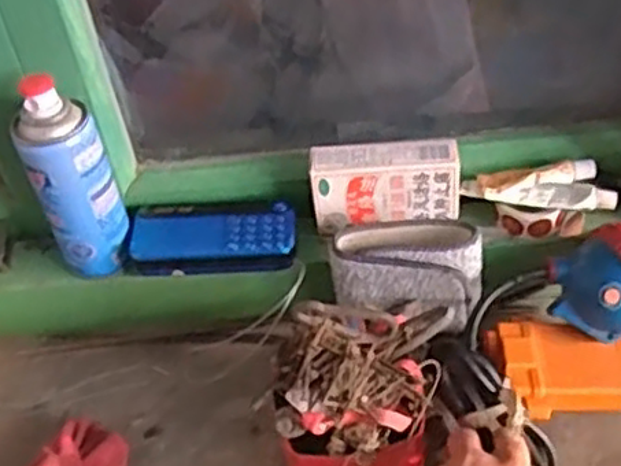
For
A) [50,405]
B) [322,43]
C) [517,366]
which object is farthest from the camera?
[322,43]

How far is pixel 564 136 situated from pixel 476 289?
14.3cm

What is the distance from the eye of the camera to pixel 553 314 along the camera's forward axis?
0.604 metres

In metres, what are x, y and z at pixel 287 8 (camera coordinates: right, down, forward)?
(-0.049, -0.477, 1.828)

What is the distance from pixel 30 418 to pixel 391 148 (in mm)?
328

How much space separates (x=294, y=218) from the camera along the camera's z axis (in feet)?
2.086

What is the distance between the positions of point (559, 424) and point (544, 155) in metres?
0.198

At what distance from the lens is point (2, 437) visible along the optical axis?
0.636 metres

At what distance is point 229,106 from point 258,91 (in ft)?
0.206

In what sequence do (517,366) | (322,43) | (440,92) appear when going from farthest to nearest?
(322,43) > (440,92) > (517,366)

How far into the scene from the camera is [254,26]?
60.96 inches

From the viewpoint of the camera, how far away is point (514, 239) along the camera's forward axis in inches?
24.44

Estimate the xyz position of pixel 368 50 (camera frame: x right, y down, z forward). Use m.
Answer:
(0.114, -0.361, 1.686)

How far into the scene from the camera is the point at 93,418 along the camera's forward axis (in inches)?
25.18

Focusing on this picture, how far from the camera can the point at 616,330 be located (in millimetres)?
575

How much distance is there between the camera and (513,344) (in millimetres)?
593

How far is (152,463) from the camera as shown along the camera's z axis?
0.619m

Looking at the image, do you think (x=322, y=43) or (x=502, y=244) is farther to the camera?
(x=322, y=43)

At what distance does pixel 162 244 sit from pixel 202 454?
0.153m

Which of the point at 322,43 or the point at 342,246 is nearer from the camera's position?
the point at 342,246

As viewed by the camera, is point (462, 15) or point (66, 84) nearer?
point (66, 84)

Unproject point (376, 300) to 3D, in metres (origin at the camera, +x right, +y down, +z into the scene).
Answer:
(0.047, 0.048, 0.608)

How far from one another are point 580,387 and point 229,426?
0.249 meters
